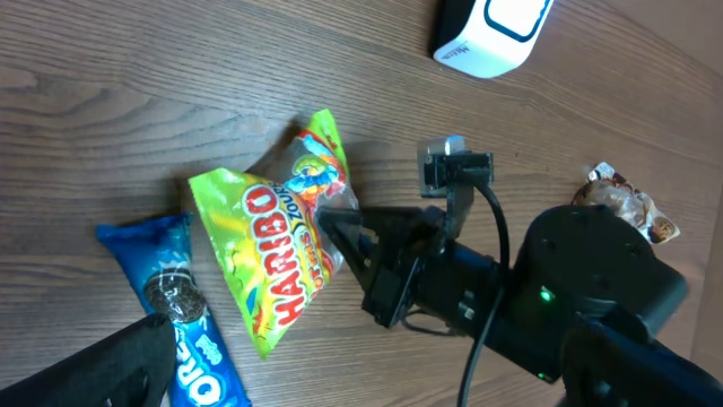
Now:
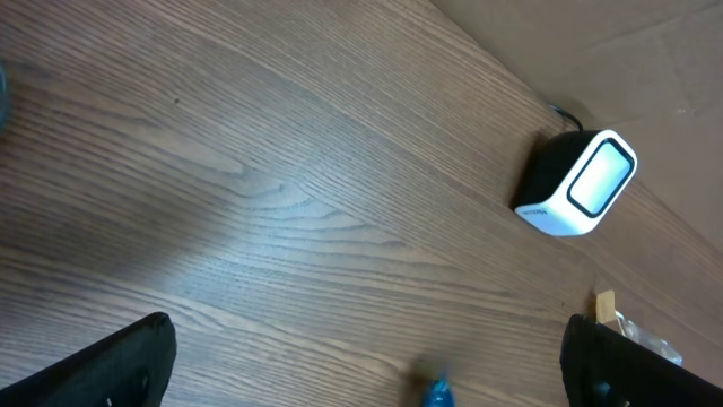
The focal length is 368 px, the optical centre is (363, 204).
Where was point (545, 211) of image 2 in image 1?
[465, 48]
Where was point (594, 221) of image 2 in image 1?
[528, 44]
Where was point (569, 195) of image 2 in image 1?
[488, 17]
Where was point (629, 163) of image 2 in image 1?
out of view
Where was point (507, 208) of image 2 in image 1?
[425, 57]
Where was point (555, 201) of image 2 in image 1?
[473, 30]
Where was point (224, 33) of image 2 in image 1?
out of view
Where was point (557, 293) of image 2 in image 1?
[508, 144]
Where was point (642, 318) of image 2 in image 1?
[608, 149]
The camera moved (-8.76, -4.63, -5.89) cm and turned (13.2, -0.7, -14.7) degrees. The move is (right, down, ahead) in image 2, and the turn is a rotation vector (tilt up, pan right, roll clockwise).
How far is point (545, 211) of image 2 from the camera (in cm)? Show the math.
Same point in image 1: (465, 48)
Lens distortion: small
Without the rotation = (465, 48) rotated by (-13.2, 0.7, 14.7) degrees = (488, 168)
Parallax in x = 488 - 545 = -57 px
Pixels from centre = 488 - 363 = 125 px
Depth = (focal length * move right - pixels from centre * move ahead) / parallax = (368 * (-8.76) - 125 * (-5.89)) / (-57) = (-3223.68 - (-736.25)) / (-57) = -2487.43 / (-57) = 43.6 cm
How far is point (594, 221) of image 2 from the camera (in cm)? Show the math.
Same point in image 1: (528, 44)
Lens distortion: small
Without the rotation = (528, 44) rotated by (-13.2, 0.7, 14.7) degrees = (547, 180)
Parallax in x = 547 - 594 = -47 px
Pixels from centre = 547 - 363 = 184 px
Depth = (focal length * move right - pixels from centre * move ahead) / parallax = (368 * (-8.76) - 184 * (-5.89)) / (-47) = (-3223.68 - (-1083.76)) / (-47) = -2139.92 / (-47) = 45.5 cm
